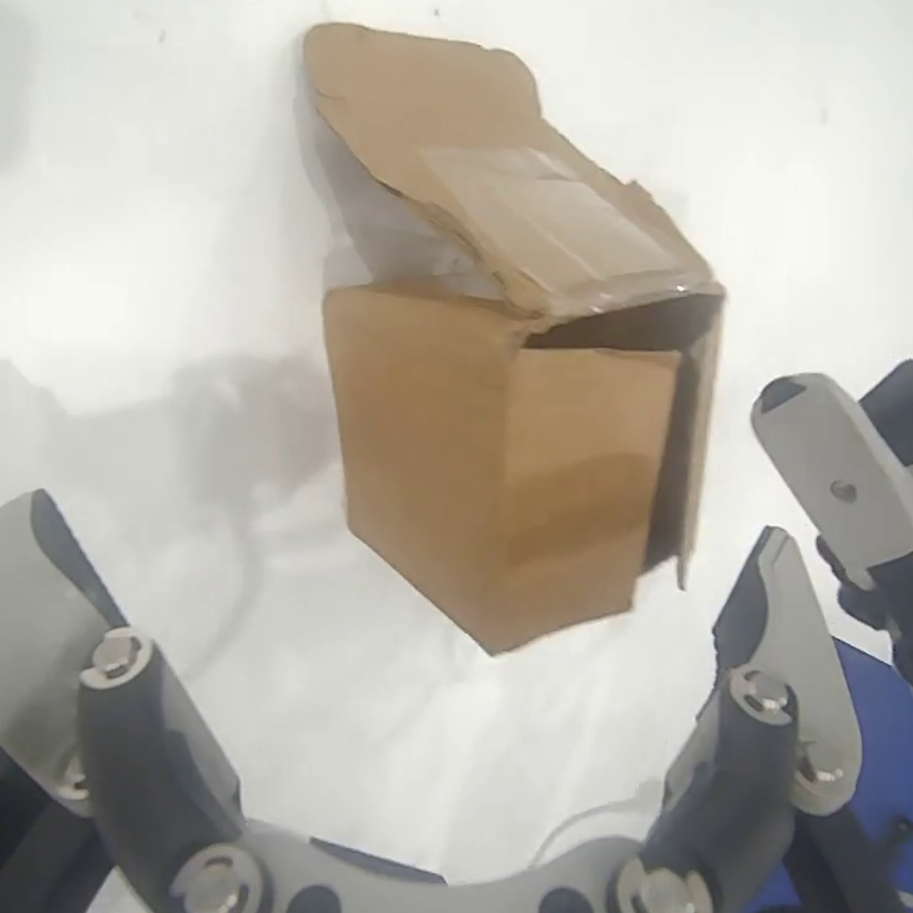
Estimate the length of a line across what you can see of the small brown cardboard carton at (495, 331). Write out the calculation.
Actual span ≈ 10.5 cm
Opposite edges: (327, 344), (718, 315)
Span in pixels = √((718 - 327)² + (344 - 315)²) = 392 px
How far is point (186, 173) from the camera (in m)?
0.141
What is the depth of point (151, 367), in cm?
15.2
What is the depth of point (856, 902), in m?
0.072
